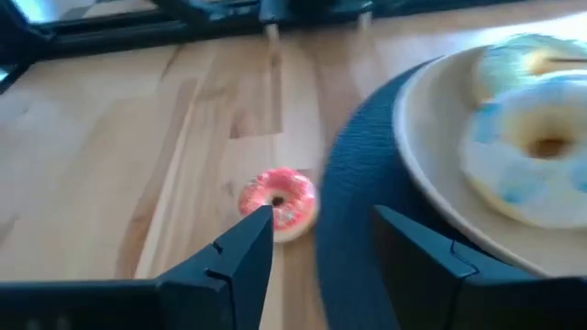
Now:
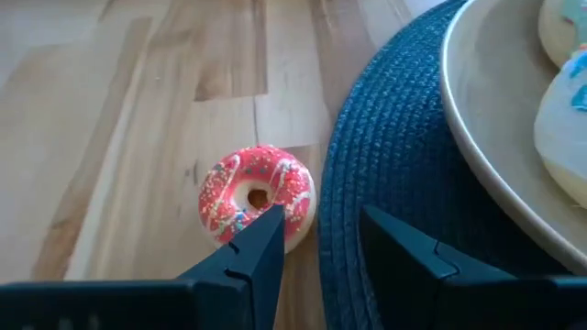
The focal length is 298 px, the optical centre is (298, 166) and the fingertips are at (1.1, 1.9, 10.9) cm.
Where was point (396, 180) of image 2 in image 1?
[370, 190]
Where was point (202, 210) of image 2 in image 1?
[241, 208]
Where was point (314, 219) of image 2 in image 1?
[315, 217]
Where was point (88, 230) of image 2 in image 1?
[156, 224]
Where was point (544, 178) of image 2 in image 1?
[467, 188]
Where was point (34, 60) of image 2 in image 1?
[114, 109]
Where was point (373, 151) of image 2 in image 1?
[355, 172]
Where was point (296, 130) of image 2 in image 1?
[302, 158]
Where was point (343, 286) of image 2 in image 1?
[337, 272]
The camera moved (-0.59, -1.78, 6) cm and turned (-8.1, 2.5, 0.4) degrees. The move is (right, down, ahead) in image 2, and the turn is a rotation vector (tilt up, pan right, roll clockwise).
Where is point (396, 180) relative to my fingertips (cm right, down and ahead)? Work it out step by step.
In image 1: (370, 190)
Lens distortion: small
Corrected for the turn = (370, 190) rotated by (8.1, -2.5, -0.4) degrees = (356, 147)
Disparity in x = 356 - 396 = -40 px
Pixels from centre = 356 - 298 = 58 px
Depth = (focal length * move right - pixels from centre * move ahead) / disparity = (298 * (-0.59) - 58 * 6) / (-40) = (-175.82 - 348) / (-40) = -523.82 / (-40) = 13.1 cm
Right of the camera = (x - centre x) * depth / focal length = (396 - 298) * 13.1 / 298 = 4.3 cm
Down from the camera = (y - centre y) * depth / focal length = (180 - 166) * 13.1 / 298 = 0.6 cm
Offset = (right, down, depth) - fingertips = (4.3, 0.6, 13.1) - (1.1, 1.9, 10.9) = (3.2, -1.3, 2.2) cm
Between the fingers? no
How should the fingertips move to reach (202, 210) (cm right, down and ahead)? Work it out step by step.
In image 1: (241, 208)
Lens distortion: small
Corrected for the turn = (241, 208) rotated by (8.1, -2.5, -0.4) degrees = (228, 166)
Disparity in y = 166 - 210 = -44 px
Pixels from centre = 166 - 166 = 0 px
Depth = (focal length * move down - pixels from centre * move ahead) / disparity = (298 * (-1.78) - 0 * 6) / (-44) = (-530.44 - 0) / (-44) = -530.44 / (-44) = 12.1 cm
Right of the camera = (x - centre x) * depth / focal length = (202 - 298) * 12.1 / 298 = -3.9 cm
Down from the camera = (y - centre y) * depth / focal length = (210 - 166) * 12.1 / 298 = 1.8 cm
Offset = (right, down, depth) - fingertips = (-3.9, 1.8, 12.1) - (1.1, 1.9, 10.9) = (-5.0, -0.1, 1.2) cm
Between the fingers? maybe
